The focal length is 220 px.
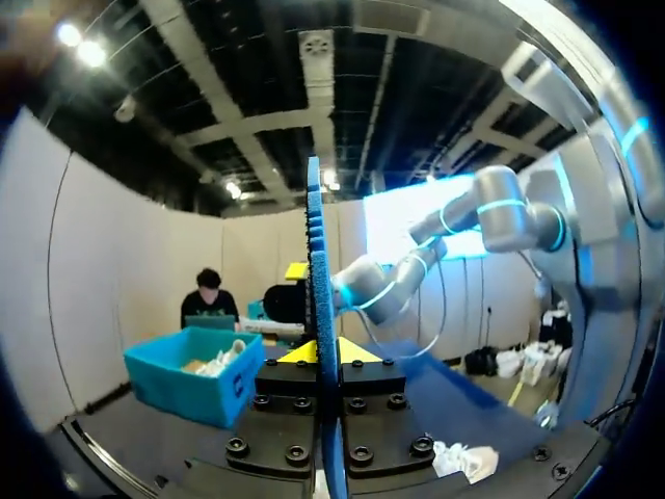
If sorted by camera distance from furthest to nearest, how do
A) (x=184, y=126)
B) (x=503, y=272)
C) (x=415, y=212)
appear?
1. (x=184, y=126)
2. (x=503, y=272)
3. (x=415, y=212)

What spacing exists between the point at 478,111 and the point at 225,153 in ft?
18.011

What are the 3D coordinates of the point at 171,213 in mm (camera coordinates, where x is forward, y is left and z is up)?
(2073, 1871, 485)

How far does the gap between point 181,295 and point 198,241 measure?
0.717 metres

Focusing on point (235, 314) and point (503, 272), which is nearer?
point (235, 314)

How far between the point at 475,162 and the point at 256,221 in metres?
5.210

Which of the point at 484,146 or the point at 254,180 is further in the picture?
the point at 254,180

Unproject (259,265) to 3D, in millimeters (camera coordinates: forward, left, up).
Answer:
(2600, 874, -134)

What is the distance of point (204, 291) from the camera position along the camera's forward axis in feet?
4.884

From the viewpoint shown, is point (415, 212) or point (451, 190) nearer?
point (451, 190)

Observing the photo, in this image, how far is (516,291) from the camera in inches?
74.94

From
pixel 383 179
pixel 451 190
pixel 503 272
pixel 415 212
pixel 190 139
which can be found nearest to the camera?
pixel 451 190

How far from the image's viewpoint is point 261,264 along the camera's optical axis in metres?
2.598

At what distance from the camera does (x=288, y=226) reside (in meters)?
2.567

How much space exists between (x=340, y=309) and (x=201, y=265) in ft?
8.479

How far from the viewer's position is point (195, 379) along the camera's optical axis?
0.328 m

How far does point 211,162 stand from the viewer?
4457mm

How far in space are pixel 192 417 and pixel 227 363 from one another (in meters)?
0.197

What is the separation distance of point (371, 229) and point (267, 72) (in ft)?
9.917

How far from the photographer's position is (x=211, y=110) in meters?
2.955

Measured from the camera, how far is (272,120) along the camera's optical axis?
137.68 inches

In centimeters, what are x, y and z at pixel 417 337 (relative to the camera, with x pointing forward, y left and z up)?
(205.6, -90.3, -86.1)

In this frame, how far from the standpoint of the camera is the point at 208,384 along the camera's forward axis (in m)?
0.329
